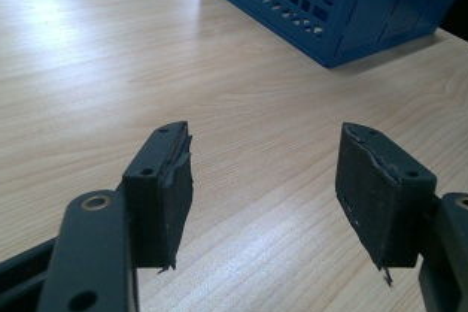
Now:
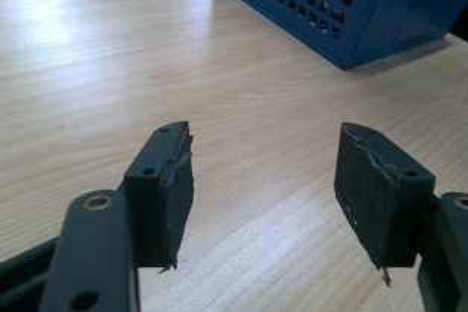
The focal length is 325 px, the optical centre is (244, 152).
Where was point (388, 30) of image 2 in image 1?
[372, 28]
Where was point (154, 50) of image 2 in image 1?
[136, 53]
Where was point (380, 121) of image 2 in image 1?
[362, 119]
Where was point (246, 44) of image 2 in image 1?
[230, 45]
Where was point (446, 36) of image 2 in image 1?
[436, 32]
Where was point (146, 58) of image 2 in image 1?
[128, 62]
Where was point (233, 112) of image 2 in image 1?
[212, 113]
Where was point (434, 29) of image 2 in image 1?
[422, 24]
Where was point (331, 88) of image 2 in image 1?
[314, 87]
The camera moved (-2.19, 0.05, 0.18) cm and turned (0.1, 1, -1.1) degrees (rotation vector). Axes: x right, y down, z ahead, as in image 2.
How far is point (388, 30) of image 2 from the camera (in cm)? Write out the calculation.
In image 1: (372, 28)
Lens distortion: small
With the camera's turn undone = (372, 28) rotated by (-0.1, -1, 1.1) degrees = (368, 32)
Shift in x = 368 - 388 = -20 px
Pixels from centre = 368 - 244 = 124 px
Depth = (focal length · move right - pixels from centre · move ahead) / shift = (325 · (-2.19) - 124 · 0.18) / (-20) = (-711.75 - 22.32) / (-20) = -734.07 / (-20) = 36.7 cm
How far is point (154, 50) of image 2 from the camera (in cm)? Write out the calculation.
In image 1: (136, 53)
Lens distortion: small
With the camera's turn undone = (136, 53) rotated by (-0.1, -1, 1.1) degrees = (132, 51)
Shift in x = 132 - 154 = -22 px
Pixels from centre = 132 - 244 = -112 px
Depth = (focal length · move right - pixels from centre · move ahead) / shift = (325 · (-2.19) - (-112) · 0.18) / (-22) = (-711.75 - (-20.16)) / (-22) = -691.59 / (-22) = 31.4 cm
